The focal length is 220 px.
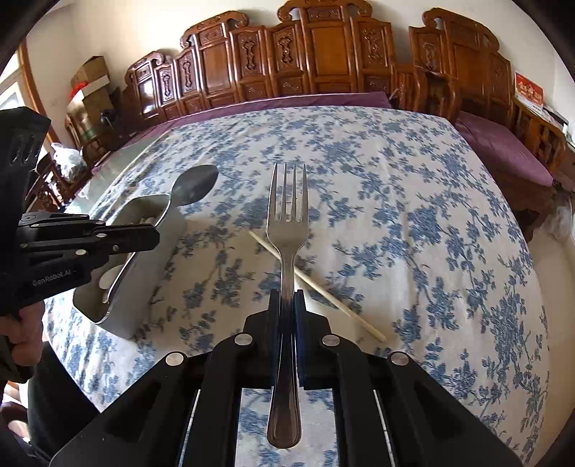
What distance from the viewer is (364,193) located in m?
0.293

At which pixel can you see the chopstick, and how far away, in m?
(323, 291), 0.210 m

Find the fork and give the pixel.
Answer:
[289,230]

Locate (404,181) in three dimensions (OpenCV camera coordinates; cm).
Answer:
(18.2, -9.4, 29.7)

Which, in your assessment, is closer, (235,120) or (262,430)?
(262,430)

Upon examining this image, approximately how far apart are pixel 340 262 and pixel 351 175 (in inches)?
6.27

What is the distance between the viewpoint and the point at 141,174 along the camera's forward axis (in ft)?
1.594

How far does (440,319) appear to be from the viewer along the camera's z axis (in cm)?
17.0

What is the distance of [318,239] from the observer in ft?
0.843

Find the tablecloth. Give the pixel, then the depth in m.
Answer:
[395, 201], 0.273 m

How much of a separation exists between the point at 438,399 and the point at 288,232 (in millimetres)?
122

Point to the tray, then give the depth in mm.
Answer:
(144, 272), 231 mm

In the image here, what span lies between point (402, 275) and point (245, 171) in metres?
0.305

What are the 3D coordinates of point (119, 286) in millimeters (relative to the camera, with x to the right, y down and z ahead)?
(-186, 49, 192)

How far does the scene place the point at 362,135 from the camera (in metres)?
0.405

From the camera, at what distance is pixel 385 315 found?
0.615ft

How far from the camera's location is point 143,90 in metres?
1.194

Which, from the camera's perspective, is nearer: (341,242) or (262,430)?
(262,430)

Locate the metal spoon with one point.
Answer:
(194,184)

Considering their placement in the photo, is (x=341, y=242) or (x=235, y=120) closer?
(x=341, y=242)

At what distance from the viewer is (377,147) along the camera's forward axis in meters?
0.366

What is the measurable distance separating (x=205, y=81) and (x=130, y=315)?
4.901 feet
